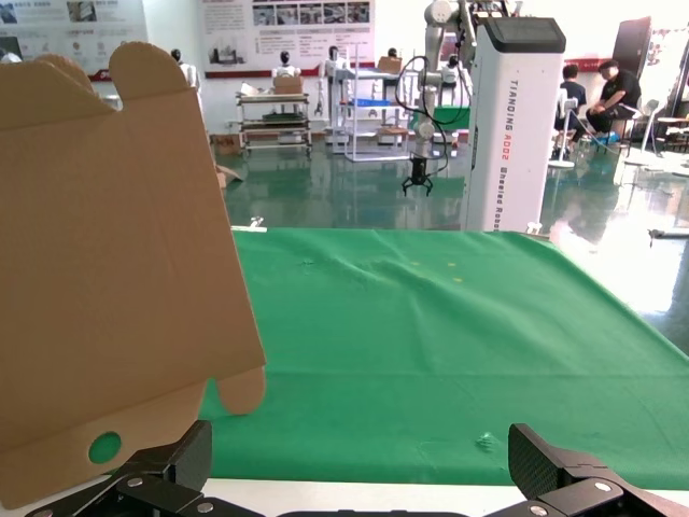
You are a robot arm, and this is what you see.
Of the two, the holed lid @ x=108, y=281 and the surface at x=333, y=17, which is closest to the camera?
[A] the surface at x=333, y=17
[B] the holed lid @ x=108, y=281
=> B
Work out how far the surface at x=578, y=371 is from the camera's viewpoint.
[A] 29.8 centimetres
[B] 42.6 centimetres
=> B
How far is the surface at x=173, y=127 from me, looking through this camera?
[A] 62.4 centimetres
[B] 29.1 centimetres
=> B
Between the surface at x=532, y=243 and the surface at x=402, y=172, which is at greater depth?
[A] the surface at x=532, y=243
[B] the surface at x=402, y=172
=> B
Say the depth of the surface at x=342, y=53.
[A] 881.4 centimetres
[B] 1342.8 centimetres
[C] 578.5 centimetres
=> C
Give the depth of the surface at x=461, y=364 relative to the camera.
[A] 93.5 centimetres
[B] 43.4 centimetres
[C] 20.1 centimetres
=> B
